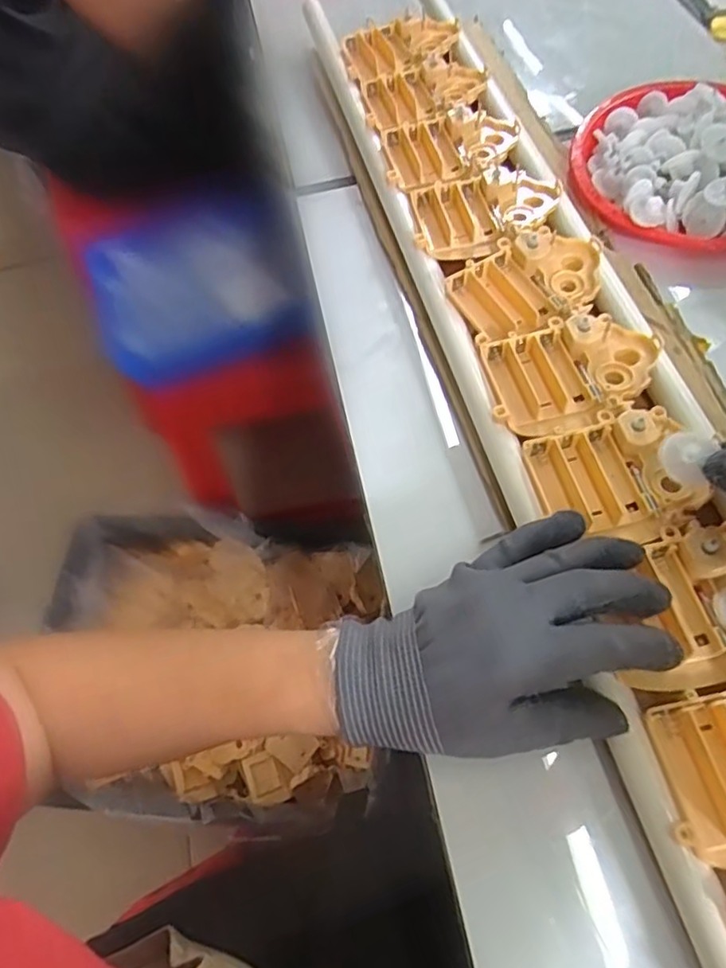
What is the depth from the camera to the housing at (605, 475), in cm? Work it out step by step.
Opposite edges: (527, 475), (679, 427)
True size across the line of sight ≈ 8.5 cm
Apparent size = √((679 - 527)² + (475 - 427)²) = 159 px
Focal length ≈ 640 px
Depth = focal length × true size / apparent size = 640 × 8.5 / 159 = 34.2 cm
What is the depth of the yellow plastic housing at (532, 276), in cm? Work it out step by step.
Opposite edges: (456, 309), (600, 252)
True size across the line of sight ≈ 9.9 cm
Apparent size = √((600 - 456)² + (309 - 252)²) = 155 px
Depth = focal length × true size / apparent size = 640 × 9.9 / 155 = 40.9 cm
